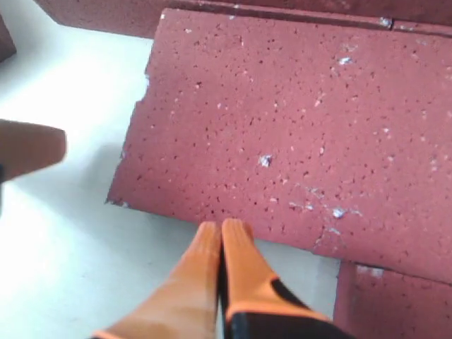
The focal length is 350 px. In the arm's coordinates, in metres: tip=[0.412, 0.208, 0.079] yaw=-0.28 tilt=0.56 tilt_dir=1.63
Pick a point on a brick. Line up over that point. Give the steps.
Brick: at (347, 105)
Going straight down, the gripper lands at: (242, 237)
Gap right in the picture ≈ 0.052 m
Gap up in the picture ≈ 0.067 m
Picture right, in the arm's axes = (cos(yaw), sin(yaw)) = (cos(-0.28), sin(-0.28)) = (0.961, -0.276)
Picture up, in the arm's axes = (-sin(yaw), cos(yaw)) = (0.276, 0.961)
Move = gap right × picture right + gap up × picture up = 0.052 × (0.961, -0.276) + 0.067 × (0.276, 0.961) = (0.068, 0.050) m
Goal = tip + move = (0.412, 0.208) + (0.068, 0.050) = (0.480, 0.258) m
Length of the move = √(0.068² + 0.050²) = 0.084 m
Already lined up (within 0.02 m)? 0.084 ≥ 0.02, so no
